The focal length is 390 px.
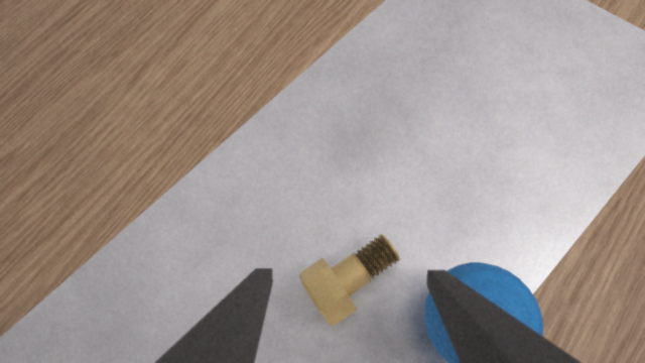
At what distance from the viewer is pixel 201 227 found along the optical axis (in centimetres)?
26.6

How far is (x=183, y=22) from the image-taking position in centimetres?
33.9

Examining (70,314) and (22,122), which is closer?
(70,314)

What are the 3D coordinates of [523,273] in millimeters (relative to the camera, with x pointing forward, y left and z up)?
(236, -122, -56)

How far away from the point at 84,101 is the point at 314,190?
8.18 inches

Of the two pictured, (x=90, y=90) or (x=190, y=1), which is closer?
(x=90, y=90)

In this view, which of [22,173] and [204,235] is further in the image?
[22,173]

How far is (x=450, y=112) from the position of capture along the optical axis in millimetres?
281

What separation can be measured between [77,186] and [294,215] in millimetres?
166

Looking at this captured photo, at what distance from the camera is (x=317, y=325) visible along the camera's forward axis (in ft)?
0.774

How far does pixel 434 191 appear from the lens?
260 millimetres

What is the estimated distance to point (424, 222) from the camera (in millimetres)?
253

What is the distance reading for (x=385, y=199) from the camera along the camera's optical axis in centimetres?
26.1

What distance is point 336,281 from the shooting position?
21.4 cm

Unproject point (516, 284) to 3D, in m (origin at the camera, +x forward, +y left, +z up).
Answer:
(0.188, -0.093, -0.050)

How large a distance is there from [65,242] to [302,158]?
176 mm

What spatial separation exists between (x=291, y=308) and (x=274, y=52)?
7.84 inches
